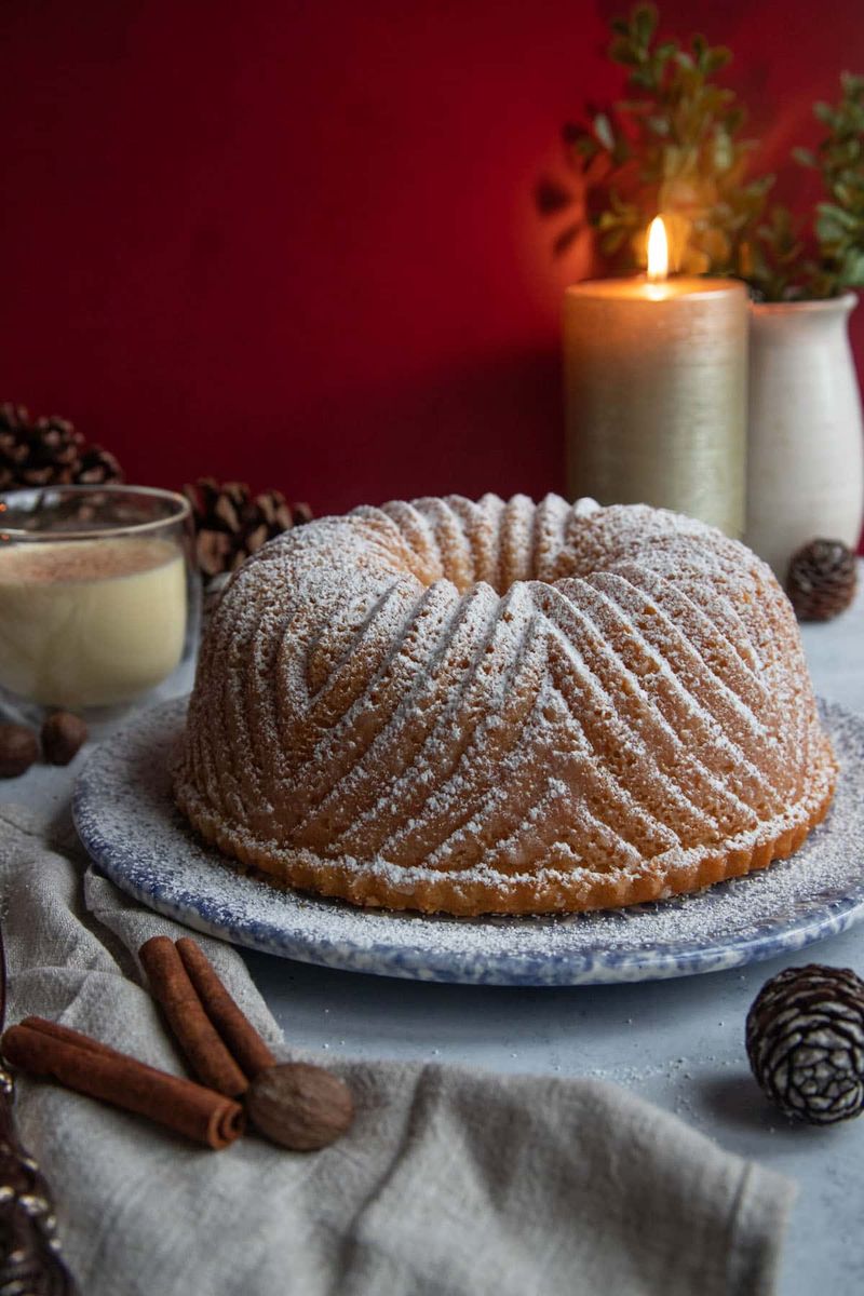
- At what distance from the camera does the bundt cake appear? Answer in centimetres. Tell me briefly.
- Close to 67.4 cm.
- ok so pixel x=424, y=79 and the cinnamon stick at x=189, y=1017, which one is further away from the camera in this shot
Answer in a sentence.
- The farther one is pixel x=424, y=79.
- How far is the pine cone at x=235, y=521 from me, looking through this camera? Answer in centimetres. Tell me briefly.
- Around 105.5 cm.
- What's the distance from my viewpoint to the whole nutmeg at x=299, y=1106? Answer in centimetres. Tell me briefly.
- Depth: 57.8 cm.
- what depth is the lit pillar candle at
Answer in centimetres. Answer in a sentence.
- The lit pillar candle sits about 102.0 cm away.
